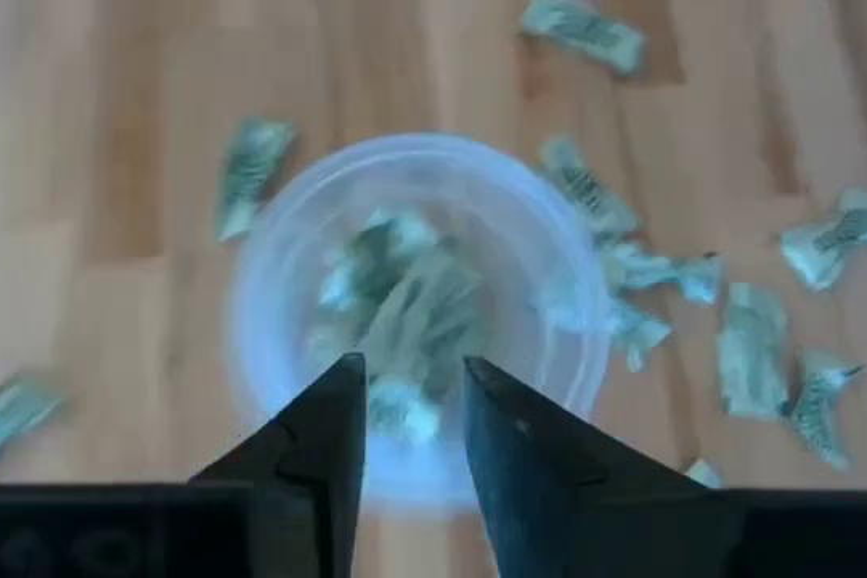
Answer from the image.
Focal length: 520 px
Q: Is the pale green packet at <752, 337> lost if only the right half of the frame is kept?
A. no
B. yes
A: A. no
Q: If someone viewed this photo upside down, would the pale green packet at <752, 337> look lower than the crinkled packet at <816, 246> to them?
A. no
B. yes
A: A. no
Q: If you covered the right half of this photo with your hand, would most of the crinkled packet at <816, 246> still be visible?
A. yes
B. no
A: B. no
